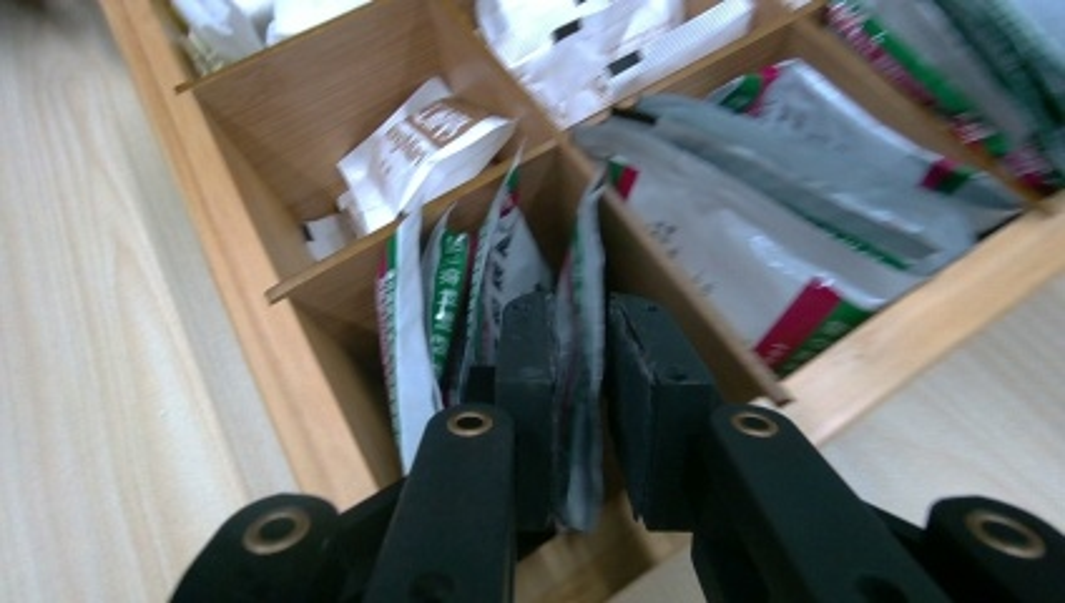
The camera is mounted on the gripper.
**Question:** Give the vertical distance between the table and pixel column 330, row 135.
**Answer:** It's 4.1 cm up.

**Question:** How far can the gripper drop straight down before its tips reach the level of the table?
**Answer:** The tips are 6.5 cm up.

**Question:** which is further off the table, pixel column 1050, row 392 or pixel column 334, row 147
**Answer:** Pixel column 334, row 147 is higher.

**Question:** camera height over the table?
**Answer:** The camera is at 17.1 cm.

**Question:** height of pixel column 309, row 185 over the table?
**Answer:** Its height is 2.6 cm.

